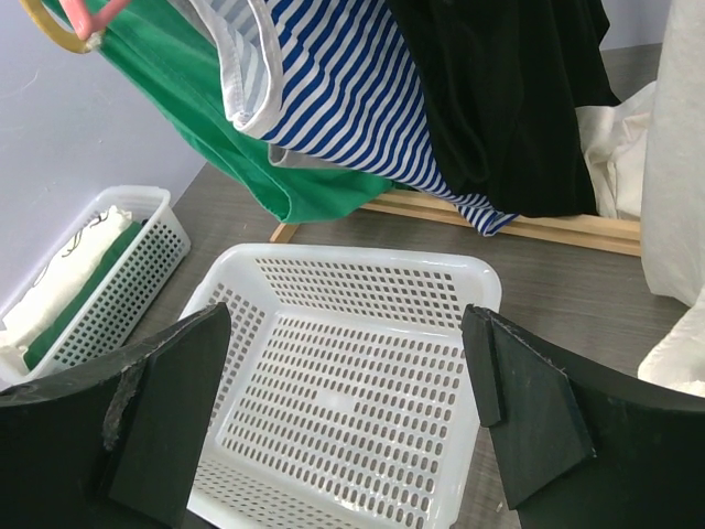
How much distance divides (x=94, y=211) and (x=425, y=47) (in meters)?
0.79

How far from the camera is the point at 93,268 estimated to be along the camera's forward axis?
0.70m

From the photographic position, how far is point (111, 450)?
0.262ft

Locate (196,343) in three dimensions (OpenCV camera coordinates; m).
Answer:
(-0.044, 0.022, 0.121)

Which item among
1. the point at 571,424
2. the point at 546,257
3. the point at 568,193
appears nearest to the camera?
the point at 571,424

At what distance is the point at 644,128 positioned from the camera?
1.438ft

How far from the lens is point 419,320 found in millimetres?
454

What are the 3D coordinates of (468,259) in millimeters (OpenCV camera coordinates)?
(99, -4, 371)

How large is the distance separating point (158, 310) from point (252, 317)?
9.55 inches

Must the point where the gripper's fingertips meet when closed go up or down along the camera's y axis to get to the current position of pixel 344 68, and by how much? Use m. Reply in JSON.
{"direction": "up", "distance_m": 0.136}

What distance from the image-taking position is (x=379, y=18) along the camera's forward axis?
28.2cm

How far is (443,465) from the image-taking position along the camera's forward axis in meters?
0.38

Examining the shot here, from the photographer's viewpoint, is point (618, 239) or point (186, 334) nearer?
point (186, 334)

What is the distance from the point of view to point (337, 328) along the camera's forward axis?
51.7 cm

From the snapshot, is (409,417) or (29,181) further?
(29,181)

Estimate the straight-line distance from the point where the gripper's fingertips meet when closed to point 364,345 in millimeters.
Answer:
347

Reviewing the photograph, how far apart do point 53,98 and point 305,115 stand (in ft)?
2.45

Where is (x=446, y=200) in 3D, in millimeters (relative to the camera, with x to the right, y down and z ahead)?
(78, -54, 365)

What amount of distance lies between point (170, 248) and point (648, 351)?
0.67 meters

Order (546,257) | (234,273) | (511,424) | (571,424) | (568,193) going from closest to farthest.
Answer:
(571,424)
(511,424)
(568,193)
(546,257)
(234,273)

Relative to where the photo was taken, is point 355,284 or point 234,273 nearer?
point 355,284

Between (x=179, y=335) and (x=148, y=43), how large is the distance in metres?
0.30

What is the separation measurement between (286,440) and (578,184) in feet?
1.27

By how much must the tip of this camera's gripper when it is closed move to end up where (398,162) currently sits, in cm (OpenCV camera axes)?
(3.3, -8.8, 14.7)

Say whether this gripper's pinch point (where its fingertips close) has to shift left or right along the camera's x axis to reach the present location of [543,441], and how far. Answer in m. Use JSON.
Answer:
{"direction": "right", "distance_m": 0.043}

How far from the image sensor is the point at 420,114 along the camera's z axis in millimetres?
309

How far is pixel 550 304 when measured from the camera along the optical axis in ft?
1.40
